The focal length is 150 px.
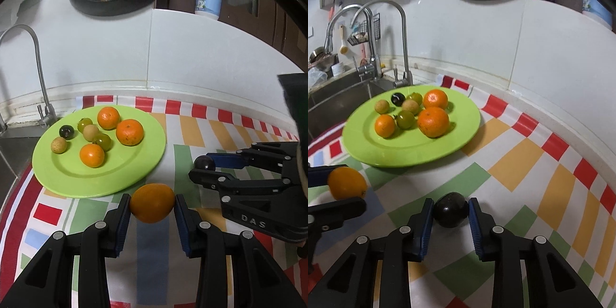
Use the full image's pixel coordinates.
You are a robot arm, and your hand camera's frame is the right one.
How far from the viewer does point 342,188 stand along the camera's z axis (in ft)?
0.25

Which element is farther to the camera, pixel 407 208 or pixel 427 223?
pixel 407 208

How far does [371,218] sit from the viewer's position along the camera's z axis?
4.37 inches

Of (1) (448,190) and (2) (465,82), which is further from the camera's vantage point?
(2) (465,82)

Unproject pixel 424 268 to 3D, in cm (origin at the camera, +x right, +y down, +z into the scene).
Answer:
(-3.0, 9.4, 9.0)

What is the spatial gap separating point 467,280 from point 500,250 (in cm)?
6.3

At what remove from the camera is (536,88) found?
0.704ft

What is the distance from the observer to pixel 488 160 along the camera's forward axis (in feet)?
0.59

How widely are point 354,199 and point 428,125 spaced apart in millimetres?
119

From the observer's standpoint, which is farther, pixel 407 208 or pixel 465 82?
pixel 465 82

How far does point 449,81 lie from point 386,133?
218 millimetres

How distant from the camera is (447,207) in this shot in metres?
0.10

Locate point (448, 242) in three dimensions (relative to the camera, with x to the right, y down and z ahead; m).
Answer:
(-0.010, 0.076, 0.109)

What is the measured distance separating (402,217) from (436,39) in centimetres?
40.3

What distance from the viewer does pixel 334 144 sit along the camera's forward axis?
0.17m

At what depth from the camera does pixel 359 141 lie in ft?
0.54

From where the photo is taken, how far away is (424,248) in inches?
2.57
